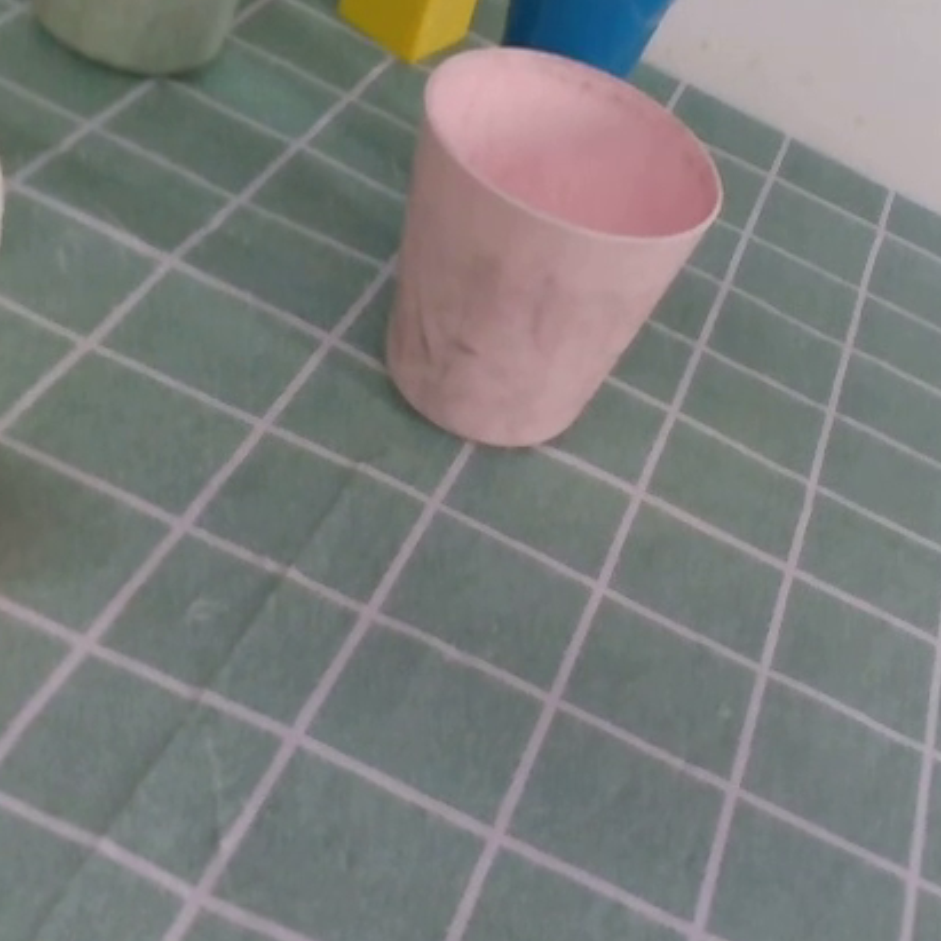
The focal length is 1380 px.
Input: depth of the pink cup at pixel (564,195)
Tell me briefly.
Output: It's roughly 0.393 m from the lens.
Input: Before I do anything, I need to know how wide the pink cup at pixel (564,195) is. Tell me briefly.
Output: 0.068 m wide.
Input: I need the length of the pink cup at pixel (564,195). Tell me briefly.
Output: I make the pink cup at pixel (564,195) about 0.104 m.
